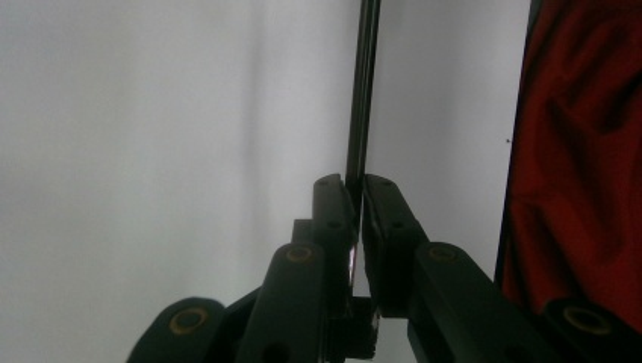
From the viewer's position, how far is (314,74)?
0.532ft

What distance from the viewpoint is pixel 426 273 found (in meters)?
0.064

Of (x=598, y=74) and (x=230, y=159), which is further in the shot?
(x=598, y=74)

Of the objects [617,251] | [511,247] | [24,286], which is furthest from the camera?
[511,247]

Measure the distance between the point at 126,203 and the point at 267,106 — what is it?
7.9cm

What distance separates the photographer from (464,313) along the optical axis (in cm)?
5.3

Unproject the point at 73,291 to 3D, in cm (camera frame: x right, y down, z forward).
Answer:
(-11.2, 5.0, 14.7)

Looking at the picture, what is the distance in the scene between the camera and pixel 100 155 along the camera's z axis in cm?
15.0

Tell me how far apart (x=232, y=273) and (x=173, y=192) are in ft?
0.154

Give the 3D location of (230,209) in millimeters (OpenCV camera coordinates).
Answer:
(-43, 13, 156)

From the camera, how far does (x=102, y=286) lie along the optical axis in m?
0.149

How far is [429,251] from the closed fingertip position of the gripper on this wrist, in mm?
45

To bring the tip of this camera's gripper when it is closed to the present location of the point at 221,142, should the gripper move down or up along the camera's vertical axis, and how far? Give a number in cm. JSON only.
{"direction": "up", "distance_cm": 2.6}

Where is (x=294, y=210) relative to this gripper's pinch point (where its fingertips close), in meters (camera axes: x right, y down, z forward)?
(-0.023, 0.007, 0.046)

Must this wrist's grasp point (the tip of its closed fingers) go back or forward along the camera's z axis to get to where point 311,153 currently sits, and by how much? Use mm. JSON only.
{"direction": "forward", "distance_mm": 47}

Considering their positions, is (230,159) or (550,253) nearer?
(230,159)

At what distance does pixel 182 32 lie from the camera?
156 millimetres

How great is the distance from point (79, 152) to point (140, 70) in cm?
4.7

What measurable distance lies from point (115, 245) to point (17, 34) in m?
0.105

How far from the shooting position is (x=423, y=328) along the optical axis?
0.228 ft

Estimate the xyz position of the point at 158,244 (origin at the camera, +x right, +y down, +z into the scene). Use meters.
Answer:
(-0.076, 0.029, 0.152)

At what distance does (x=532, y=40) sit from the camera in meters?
0.252

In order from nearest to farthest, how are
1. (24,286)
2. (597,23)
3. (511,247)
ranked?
(24,286), (511,247), (597,23)

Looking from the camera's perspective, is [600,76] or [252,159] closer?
[252,159]

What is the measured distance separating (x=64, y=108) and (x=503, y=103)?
215 millimetres

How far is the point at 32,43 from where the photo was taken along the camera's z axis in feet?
0.486
